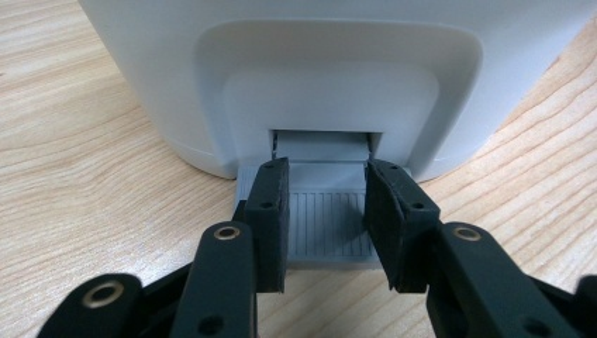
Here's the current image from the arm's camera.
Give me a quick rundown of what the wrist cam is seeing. A pale grey plastic body, possibly a bin, sits on a light wood-grain surface, with a ribbed grey tab sticking out of its base. The gripper's two black fingers come in from the bottom of the view, one on each side of the tab.
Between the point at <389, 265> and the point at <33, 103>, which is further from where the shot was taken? The point at <33, 103>
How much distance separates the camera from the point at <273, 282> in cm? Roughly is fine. 7 cm
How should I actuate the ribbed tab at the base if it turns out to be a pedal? Press down on the ribbed part.
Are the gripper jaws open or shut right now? Open, with a gap between them.
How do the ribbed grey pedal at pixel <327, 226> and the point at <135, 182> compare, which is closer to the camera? The ribbed grey pedal at pixel <327, 226>
